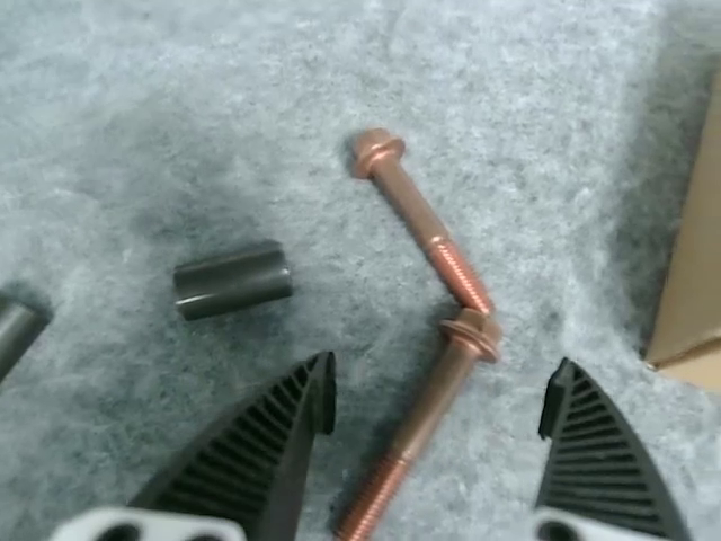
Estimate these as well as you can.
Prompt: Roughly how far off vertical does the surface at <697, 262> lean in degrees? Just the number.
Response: 3

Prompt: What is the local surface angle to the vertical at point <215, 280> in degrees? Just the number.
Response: 84

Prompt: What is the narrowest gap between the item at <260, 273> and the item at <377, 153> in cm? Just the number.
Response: 3.8

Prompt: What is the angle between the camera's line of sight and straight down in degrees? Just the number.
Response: 23

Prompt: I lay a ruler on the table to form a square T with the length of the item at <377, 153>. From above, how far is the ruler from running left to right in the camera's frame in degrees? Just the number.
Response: 27

